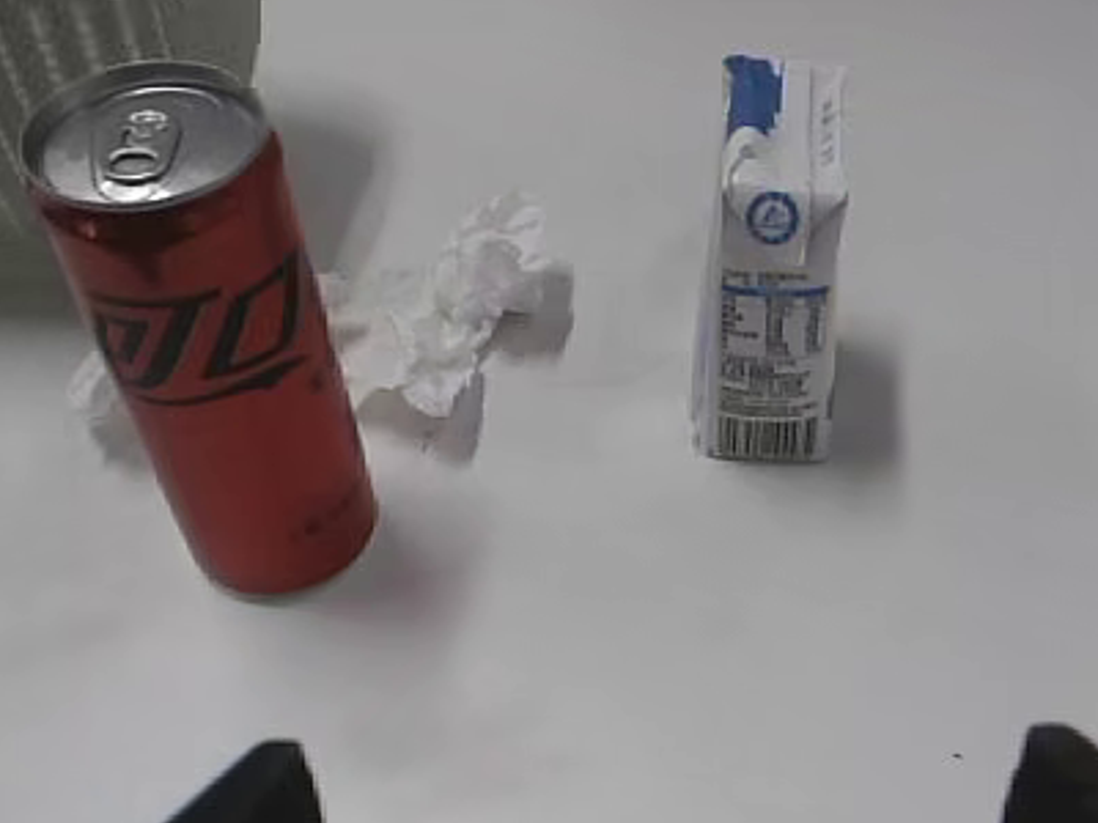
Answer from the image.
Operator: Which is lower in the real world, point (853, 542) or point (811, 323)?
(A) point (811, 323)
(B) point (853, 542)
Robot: (B)
